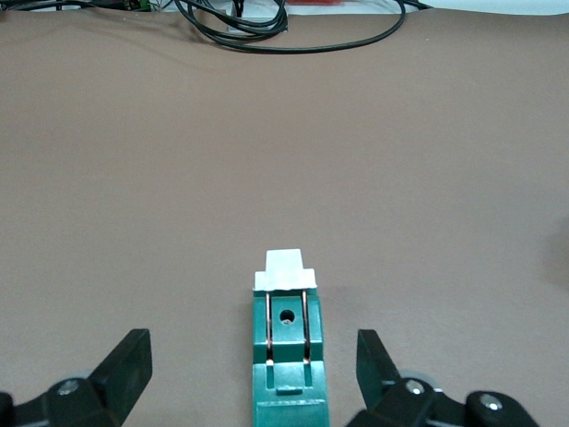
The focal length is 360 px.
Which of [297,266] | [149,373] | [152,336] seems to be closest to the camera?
[149,373]

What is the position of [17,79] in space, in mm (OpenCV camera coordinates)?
(-300, -150, 400)

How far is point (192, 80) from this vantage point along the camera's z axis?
0.403 metres

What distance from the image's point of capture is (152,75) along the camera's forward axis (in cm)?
40.7

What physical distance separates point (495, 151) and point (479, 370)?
214 mm

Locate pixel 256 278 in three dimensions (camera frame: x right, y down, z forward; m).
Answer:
(-0.017, 0.041, 0.222)

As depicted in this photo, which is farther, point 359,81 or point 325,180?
point 359,81

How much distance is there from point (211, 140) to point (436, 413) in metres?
0.306

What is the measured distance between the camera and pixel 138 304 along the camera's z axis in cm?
26.1

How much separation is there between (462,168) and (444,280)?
0.401 ft

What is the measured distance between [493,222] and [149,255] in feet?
0.943

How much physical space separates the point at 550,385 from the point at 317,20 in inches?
18.07

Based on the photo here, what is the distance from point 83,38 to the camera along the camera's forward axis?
1.465ft

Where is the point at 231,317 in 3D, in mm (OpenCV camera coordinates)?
(-38, 75, 256)

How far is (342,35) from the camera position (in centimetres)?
45.3

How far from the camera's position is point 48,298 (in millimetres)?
262

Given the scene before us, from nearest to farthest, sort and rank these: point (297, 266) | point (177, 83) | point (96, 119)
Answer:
point (297, 266) < point (96, 119) < point (177, 83)

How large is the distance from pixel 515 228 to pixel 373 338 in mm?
230

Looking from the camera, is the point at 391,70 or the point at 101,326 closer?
the point at 101,326

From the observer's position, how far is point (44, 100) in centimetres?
38.3

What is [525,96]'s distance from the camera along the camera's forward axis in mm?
395

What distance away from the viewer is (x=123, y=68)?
16.30 inches

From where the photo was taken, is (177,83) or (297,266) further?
(177,83)
